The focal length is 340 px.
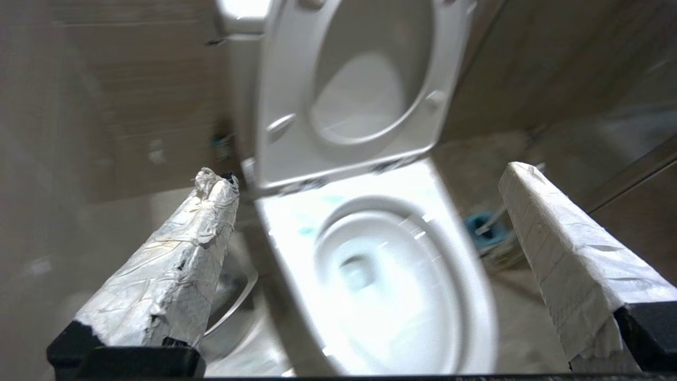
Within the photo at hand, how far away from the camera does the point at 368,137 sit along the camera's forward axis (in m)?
0.682

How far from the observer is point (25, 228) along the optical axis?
1.257ft

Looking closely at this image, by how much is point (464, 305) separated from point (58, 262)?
66.7 centimetres

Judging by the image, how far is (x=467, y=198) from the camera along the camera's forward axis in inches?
48.79

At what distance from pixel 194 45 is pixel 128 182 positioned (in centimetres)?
36.9

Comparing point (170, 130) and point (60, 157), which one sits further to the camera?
point (170, 130)

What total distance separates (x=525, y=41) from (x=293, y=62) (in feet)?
2.883

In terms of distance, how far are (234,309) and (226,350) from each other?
0.732 ft

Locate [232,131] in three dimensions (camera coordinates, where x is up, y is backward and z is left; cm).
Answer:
(18.5, -99.9, 31.0)

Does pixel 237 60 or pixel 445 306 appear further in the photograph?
pixel 445 306

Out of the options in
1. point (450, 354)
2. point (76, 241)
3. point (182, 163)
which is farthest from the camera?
point (182, 163)

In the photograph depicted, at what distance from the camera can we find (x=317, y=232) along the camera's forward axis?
68.0 cm

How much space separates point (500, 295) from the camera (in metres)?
1.092

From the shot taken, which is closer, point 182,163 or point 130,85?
point 130,85

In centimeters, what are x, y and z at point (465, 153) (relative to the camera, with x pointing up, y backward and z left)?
(16.8, -137.8, -51.0)

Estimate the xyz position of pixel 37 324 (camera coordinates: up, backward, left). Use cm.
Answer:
(-13.9, -36.6, 32.5)

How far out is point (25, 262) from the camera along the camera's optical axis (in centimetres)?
37.0

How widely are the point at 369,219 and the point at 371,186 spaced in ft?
0.278

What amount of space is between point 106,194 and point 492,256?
3.508ft

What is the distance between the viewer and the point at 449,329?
689mm

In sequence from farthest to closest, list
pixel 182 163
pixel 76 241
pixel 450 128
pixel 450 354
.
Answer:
pixel 450 128, pixel 182 163, pixel 450 354, pixel 76 241

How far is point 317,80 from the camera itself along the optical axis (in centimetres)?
56.5

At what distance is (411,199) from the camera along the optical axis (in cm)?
75.9
